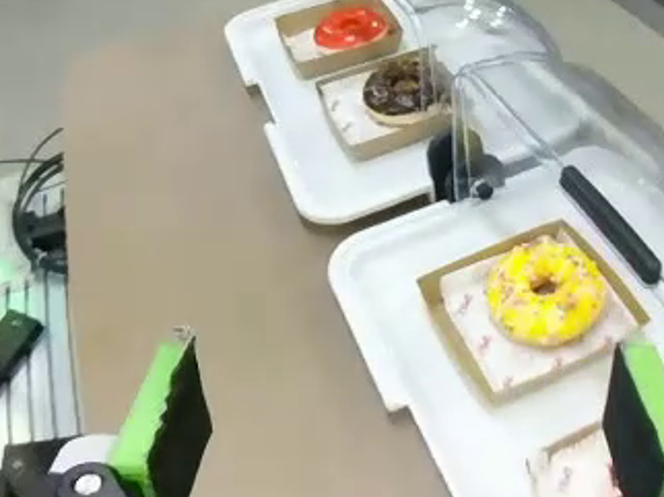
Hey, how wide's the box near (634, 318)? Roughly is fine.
15 centimetres.
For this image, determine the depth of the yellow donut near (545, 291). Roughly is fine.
59 centimetres.
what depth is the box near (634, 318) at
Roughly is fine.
55 centimetres.
